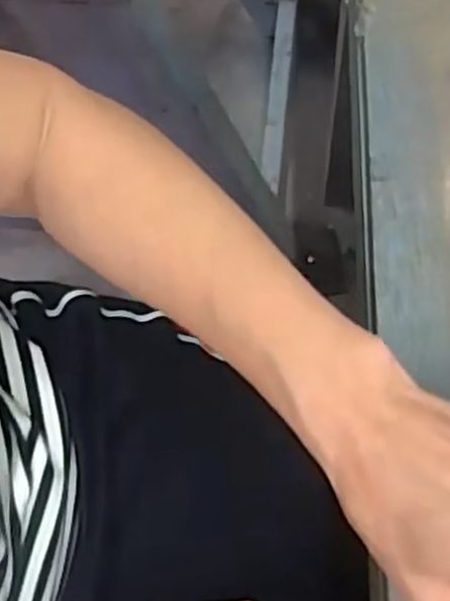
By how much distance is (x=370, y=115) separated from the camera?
0.381m

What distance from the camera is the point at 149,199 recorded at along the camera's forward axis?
1.044ft

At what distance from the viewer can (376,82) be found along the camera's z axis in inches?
15.10

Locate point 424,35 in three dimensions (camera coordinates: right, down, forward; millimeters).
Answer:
(113, -151, 379)

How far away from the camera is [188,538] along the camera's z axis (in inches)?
22.40

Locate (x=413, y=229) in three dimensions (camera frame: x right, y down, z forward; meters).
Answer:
(0.100, -0.039, 0.371)

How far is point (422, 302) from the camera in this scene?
365 millimetres

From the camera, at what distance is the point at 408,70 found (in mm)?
380

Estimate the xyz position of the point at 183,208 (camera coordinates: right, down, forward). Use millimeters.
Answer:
(-17, -42, 319)

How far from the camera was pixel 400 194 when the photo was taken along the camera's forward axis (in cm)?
37.3

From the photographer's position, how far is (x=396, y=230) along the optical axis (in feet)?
1.218

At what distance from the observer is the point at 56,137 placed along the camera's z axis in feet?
1.076
